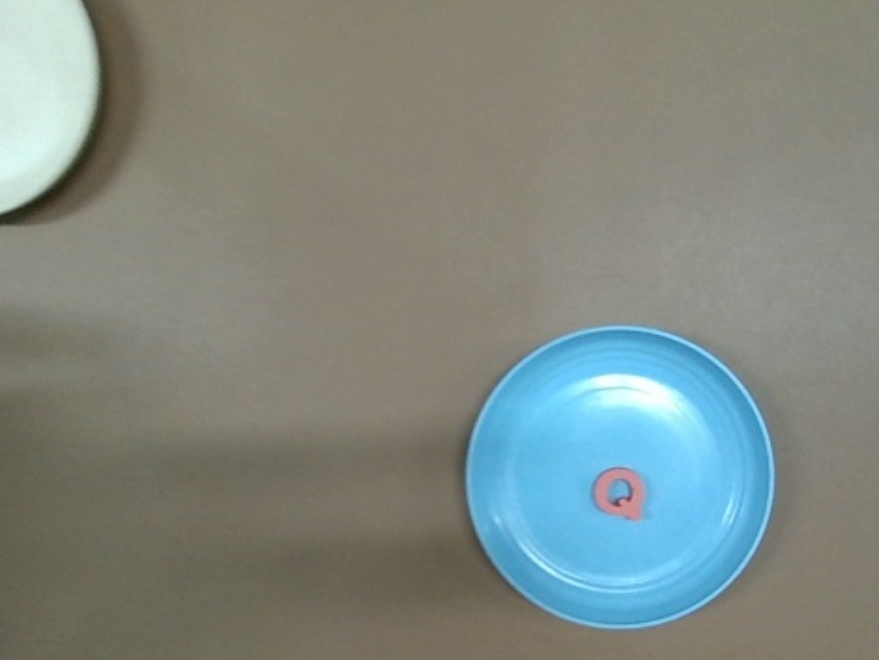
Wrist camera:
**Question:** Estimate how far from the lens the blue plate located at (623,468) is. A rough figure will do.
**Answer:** Maybe 48 centimetres.

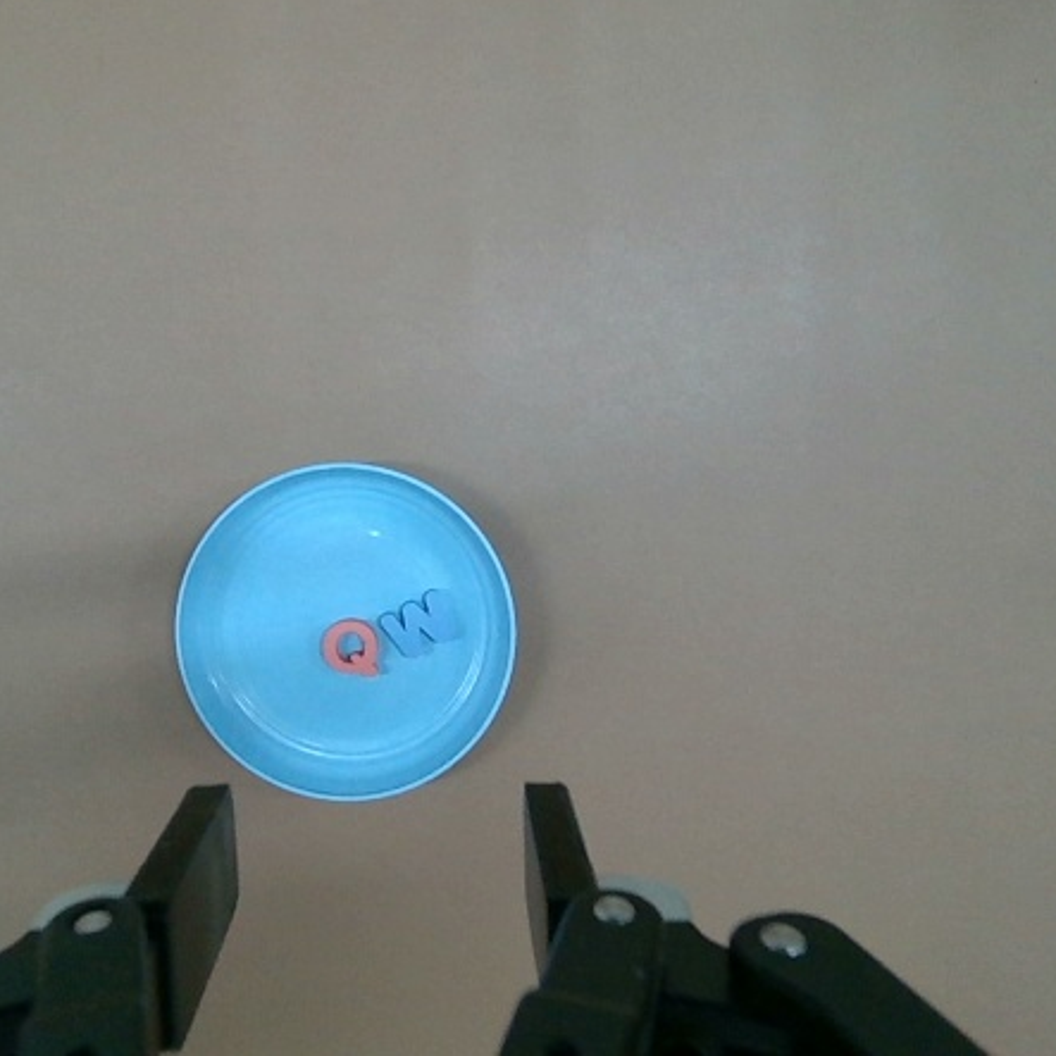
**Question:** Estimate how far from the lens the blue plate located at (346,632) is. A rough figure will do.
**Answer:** Maybe 55 centimetres.

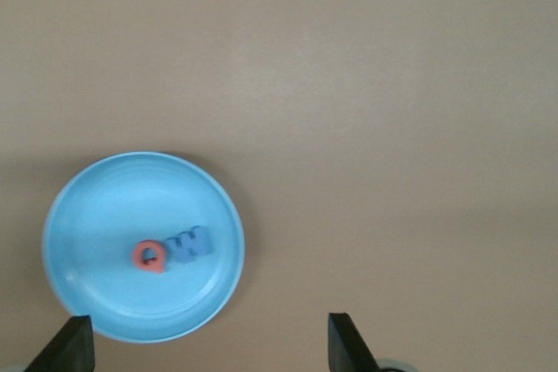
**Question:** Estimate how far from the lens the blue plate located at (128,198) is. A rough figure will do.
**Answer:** Maybe 41 centimetres.

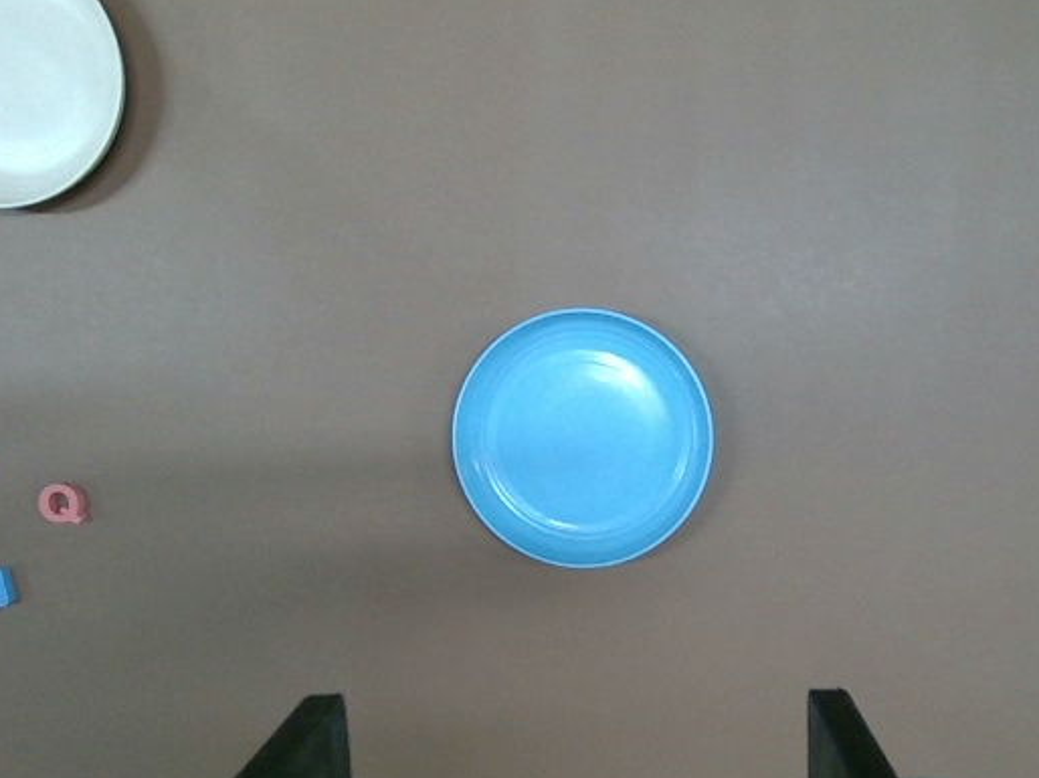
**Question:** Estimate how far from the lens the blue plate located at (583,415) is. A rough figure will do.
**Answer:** Maybe 61 centimetres.

